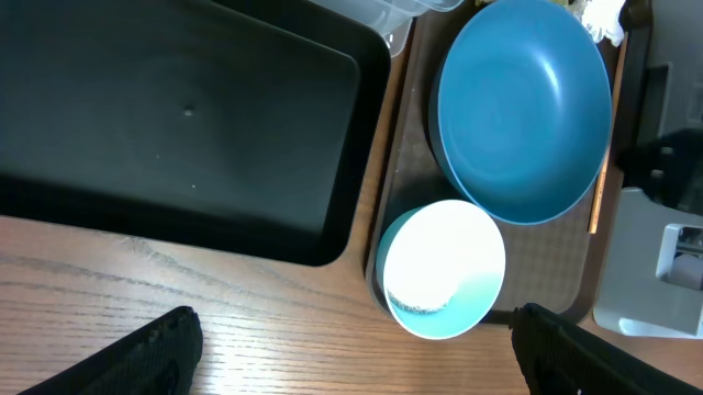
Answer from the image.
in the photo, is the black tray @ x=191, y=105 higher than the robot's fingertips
yes
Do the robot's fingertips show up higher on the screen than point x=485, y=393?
yes
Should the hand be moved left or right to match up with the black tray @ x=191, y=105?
left
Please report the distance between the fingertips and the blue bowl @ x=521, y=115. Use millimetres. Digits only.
342
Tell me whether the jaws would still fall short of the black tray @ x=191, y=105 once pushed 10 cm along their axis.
yes
